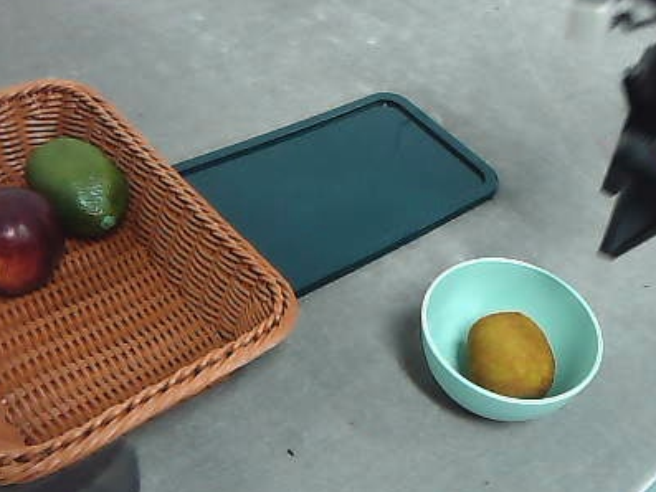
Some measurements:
the green fruit seen at (81, 182) range from camera:
21 inches
distance from camera to the brown wicker basket seen at (128, 329):
20 inches
viewer distance to the dark purple fruit seen at (9, 235):
19 inches
estimated 3D distance, the dark purple fruit seen at (9, 235) to the surface at (544, 52):
24 inches
the surface at (60, 127) to the green fruit seen at (81, 182) dist:
4 inches
the surface at (640, 278) camera depth:
23 inches
